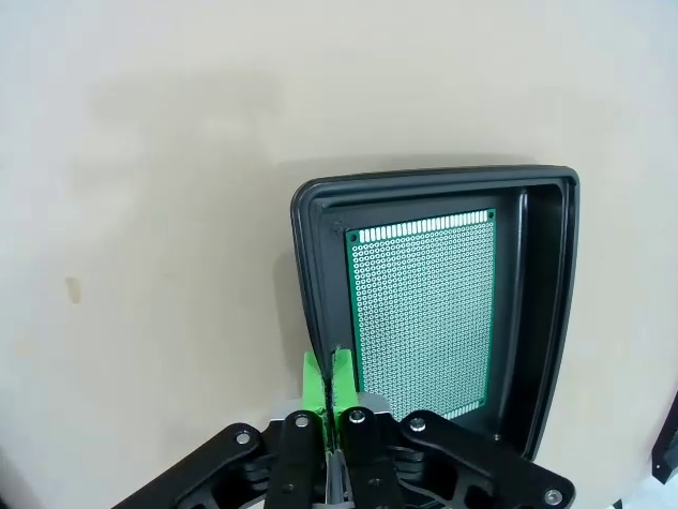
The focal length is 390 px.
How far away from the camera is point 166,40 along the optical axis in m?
0.127

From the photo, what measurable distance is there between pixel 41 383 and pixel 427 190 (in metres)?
0.198

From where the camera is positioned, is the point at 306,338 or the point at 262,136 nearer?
the point at 262,136

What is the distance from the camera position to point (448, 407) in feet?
0.588

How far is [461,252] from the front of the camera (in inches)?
6.26

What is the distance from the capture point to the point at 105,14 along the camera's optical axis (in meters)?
0.116

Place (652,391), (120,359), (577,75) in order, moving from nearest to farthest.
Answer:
(120,359) < (577,75) < (652,391)

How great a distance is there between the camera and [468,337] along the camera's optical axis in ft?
0.560

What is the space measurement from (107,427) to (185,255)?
10.3cm

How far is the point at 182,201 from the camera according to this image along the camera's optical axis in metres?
0.144

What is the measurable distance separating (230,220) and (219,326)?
4.6 cm

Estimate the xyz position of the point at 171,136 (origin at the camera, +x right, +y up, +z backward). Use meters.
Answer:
(-0.065, 0.046, -0.137)

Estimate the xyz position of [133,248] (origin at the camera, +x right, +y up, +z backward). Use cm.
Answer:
(-8.4, 0.3, -14.3)

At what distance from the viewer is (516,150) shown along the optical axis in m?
0.175

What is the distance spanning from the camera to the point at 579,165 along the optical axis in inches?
7.36

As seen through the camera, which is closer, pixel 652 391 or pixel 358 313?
pixel 358 313

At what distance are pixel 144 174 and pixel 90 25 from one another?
0.234 feet

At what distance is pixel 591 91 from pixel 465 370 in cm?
17.5

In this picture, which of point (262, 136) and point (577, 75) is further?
point (577, 75)

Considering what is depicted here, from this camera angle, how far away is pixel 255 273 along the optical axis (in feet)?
0.520

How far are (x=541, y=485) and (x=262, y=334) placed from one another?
127mm

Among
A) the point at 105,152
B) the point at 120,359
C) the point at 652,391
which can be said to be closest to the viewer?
the point at 105,152

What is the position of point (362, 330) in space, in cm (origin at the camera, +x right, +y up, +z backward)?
(1.0, -3.1, -15.4)
